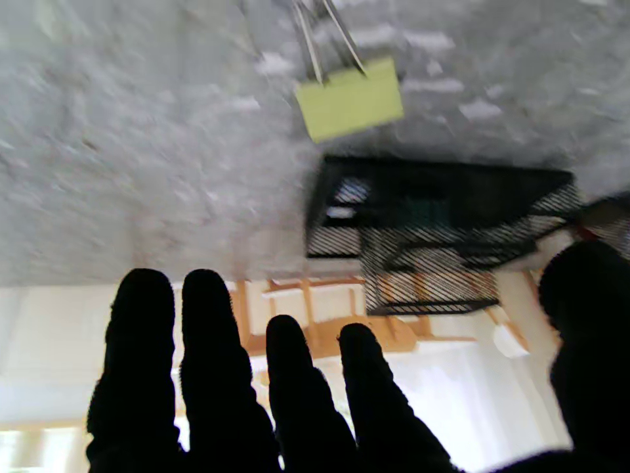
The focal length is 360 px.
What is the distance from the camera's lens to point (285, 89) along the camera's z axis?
18.9 centimetres

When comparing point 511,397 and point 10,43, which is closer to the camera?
point 10,43

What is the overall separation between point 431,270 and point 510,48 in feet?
0.54

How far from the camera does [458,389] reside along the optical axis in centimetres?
46.5

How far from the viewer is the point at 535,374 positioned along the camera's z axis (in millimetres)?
488

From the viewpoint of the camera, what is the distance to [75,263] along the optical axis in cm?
42.4

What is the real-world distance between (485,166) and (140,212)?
0.28 m

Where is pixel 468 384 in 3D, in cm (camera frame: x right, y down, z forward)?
(20.9, 20.0, 47.0)

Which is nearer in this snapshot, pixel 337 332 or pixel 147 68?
pixel 147 68

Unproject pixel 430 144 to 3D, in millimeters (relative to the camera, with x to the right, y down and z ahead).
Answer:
(79, -63, 240)

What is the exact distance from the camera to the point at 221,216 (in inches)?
13.03

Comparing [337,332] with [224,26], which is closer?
[224,26]

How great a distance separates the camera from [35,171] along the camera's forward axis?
250 mm

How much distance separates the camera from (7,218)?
0.31 meters

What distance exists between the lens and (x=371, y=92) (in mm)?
174

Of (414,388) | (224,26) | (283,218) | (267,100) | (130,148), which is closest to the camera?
(224,26)

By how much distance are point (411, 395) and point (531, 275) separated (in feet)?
1.02

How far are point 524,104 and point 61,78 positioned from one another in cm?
24.7

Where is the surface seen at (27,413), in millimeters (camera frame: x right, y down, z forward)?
(-335, 207, 431)

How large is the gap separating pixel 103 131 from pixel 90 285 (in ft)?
1.24

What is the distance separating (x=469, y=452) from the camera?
0.42 m

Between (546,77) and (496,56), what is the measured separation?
3.9 centimetres

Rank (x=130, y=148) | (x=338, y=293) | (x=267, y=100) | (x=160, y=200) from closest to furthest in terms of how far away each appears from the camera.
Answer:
(x=267, y=100), (x=130, y=148), (x=160, y=200), (x=338, y=293)
